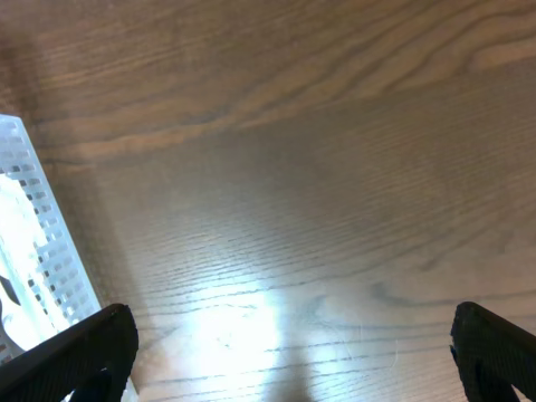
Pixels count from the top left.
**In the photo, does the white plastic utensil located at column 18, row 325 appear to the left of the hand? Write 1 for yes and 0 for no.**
1

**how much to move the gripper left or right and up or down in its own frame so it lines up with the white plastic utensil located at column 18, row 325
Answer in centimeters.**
Left 27.7cm / down 20.0cm

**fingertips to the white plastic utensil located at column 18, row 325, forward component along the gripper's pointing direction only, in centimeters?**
Approximately 20.8cm

